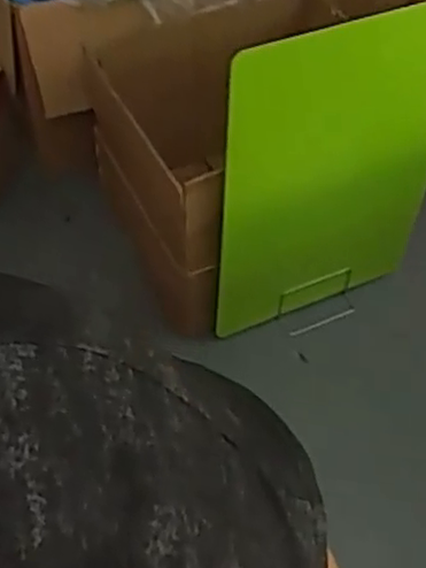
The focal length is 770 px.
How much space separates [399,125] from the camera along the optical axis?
3.696 feet

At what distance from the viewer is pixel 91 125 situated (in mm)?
1470

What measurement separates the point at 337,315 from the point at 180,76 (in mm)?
551

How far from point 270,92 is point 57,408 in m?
1.001

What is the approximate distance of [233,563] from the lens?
20.2cm

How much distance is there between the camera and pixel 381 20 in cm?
96.9

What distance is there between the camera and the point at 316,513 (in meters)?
0.238

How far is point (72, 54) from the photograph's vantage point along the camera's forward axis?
4.578ft

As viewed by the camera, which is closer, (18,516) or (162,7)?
(18,516)

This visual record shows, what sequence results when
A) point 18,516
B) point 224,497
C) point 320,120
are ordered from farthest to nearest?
point 320,120 → point 224,497 → point 18,516

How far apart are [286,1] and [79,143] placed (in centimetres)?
47.8

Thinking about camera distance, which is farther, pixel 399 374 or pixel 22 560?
pixel 399 374

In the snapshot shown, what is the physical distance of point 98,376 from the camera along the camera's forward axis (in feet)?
0.627

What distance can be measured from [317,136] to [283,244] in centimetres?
26.0

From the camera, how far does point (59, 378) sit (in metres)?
0.186

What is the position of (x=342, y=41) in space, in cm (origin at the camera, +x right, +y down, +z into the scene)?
(17.1, -31.8, 101.5)

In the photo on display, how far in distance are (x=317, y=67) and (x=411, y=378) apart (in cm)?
67.7

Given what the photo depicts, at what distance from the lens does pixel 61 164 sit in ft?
5.068

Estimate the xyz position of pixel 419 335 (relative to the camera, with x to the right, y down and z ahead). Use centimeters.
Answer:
(39.4, 9.7, 147.8)

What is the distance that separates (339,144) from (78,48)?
520 millimetres

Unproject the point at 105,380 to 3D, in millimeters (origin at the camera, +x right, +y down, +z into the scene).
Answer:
(-27, 24, 191)

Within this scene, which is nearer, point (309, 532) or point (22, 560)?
point (22, 560)

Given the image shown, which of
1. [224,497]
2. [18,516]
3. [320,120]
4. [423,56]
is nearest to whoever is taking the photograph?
[18,516]
